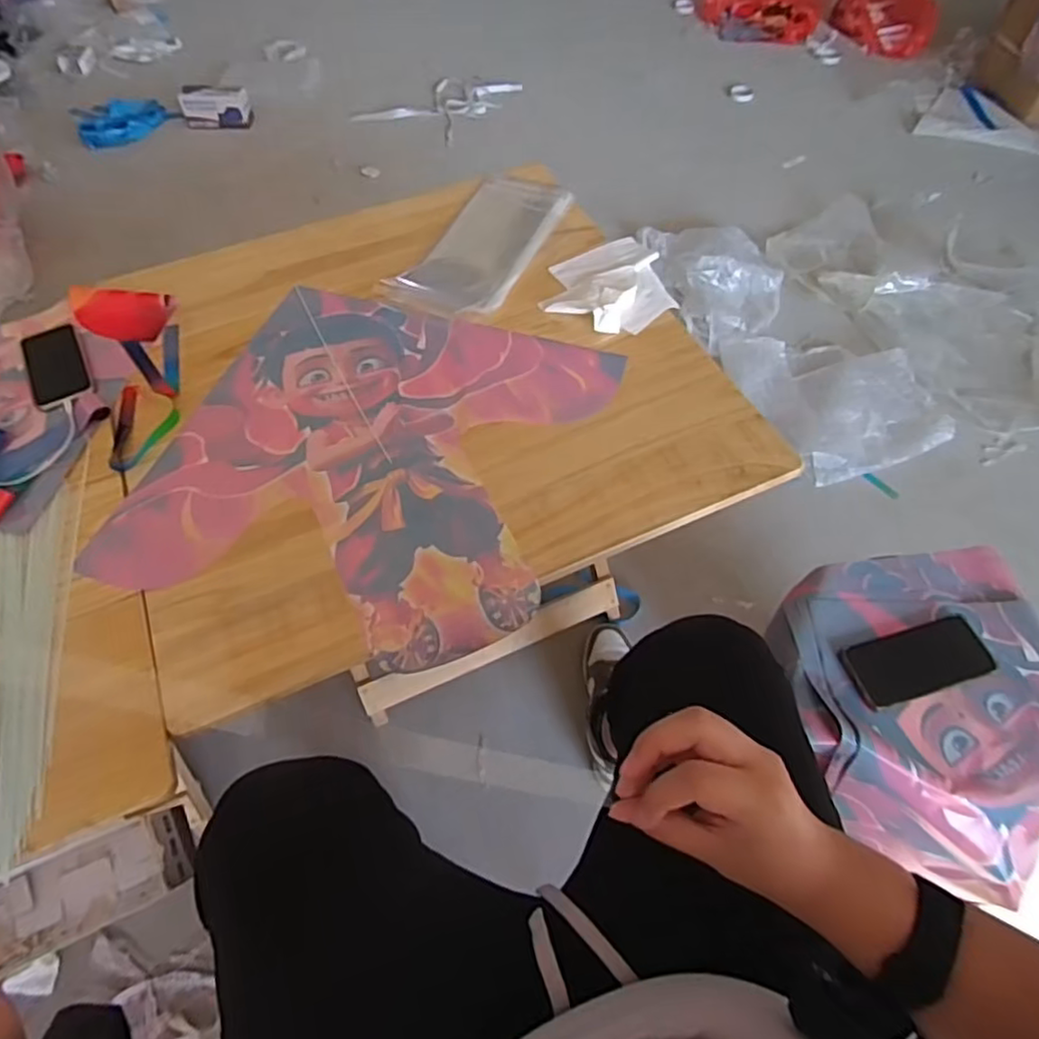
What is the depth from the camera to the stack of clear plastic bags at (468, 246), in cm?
105.5
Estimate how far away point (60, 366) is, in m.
0.903
